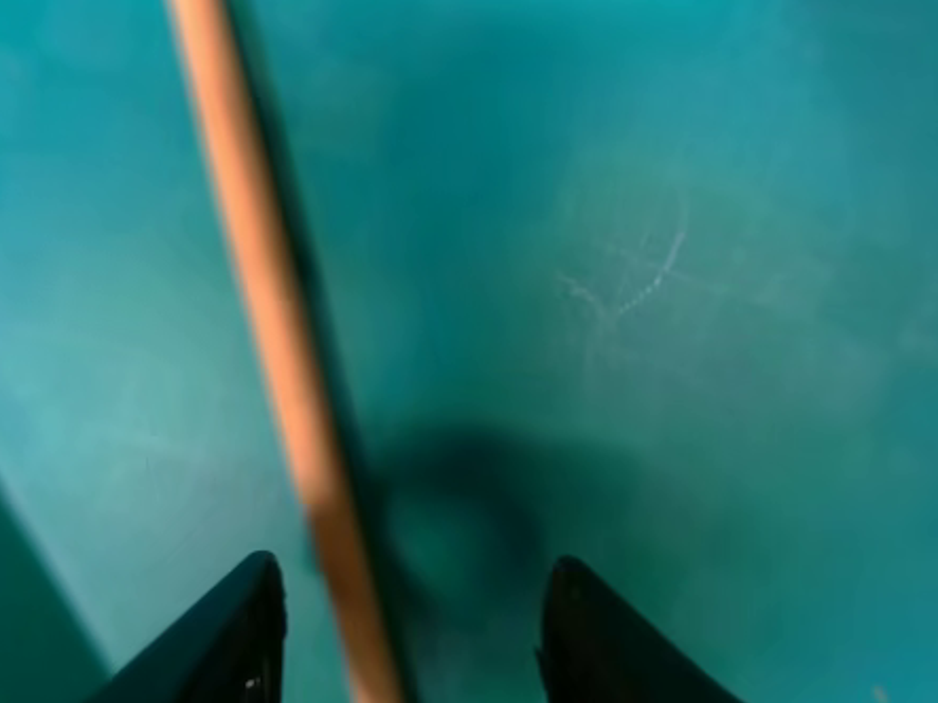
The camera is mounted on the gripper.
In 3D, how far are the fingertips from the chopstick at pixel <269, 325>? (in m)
0.04

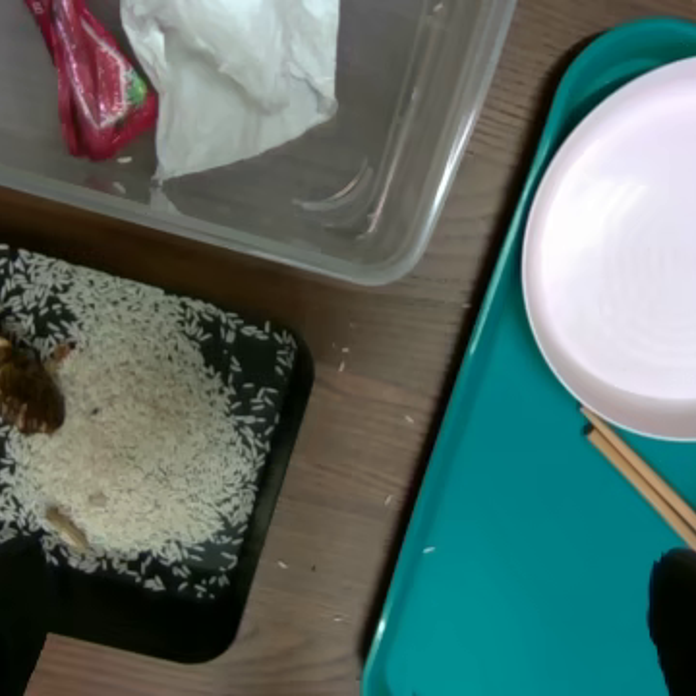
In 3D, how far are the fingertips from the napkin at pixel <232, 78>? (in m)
0.24

